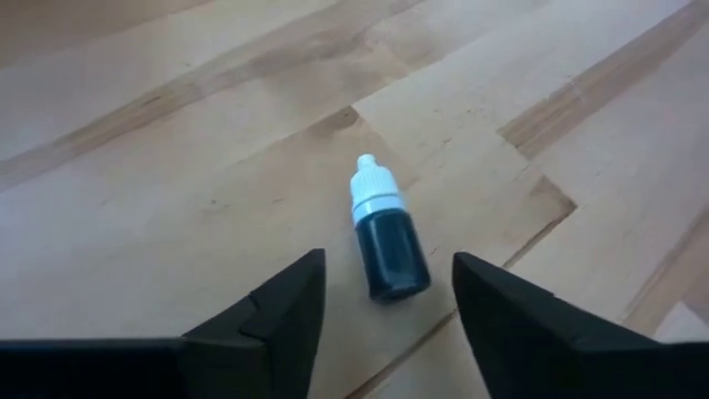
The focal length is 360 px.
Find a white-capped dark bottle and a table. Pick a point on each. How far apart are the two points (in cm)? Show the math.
White-capped dark bottle: at (387, 235), depth ≈ 10.5 cm
Table: at (166, 166), depth ≈ 12.6 cm
Gap across the image ≈ 7.9 cm
Depth gap = 12.6 - 10.5 = 2.1 cm
Total distance = √(gap across the image² + depth gap²) = √(7.9² + 2.1²) = 8.2 cm
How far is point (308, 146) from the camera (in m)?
0.14
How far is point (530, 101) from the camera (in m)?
0.16
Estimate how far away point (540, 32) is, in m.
0.18
